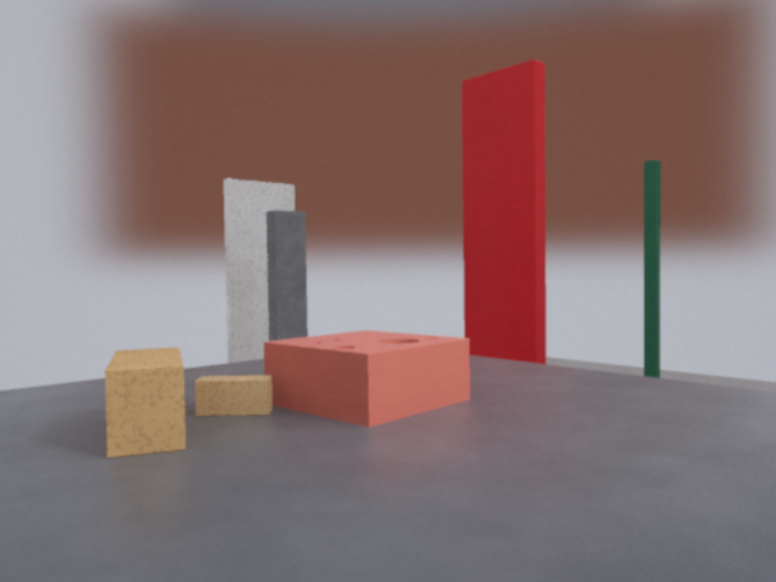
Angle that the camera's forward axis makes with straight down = 88 deg
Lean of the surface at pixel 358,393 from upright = 0 deg
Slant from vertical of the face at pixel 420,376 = 0 deg
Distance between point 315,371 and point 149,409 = 0.139 m
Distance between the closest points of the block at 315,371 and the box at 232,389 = 0.011 m
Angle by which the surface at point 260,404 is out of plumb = 0 deg
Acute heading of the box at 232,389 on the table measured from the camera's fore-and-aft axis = 90 deg
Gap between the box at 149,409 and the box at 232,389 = 0.011 m
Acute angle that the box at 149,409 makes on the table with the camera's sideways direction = 70 deg
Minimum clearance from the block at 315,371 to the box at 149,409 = 0.073 m
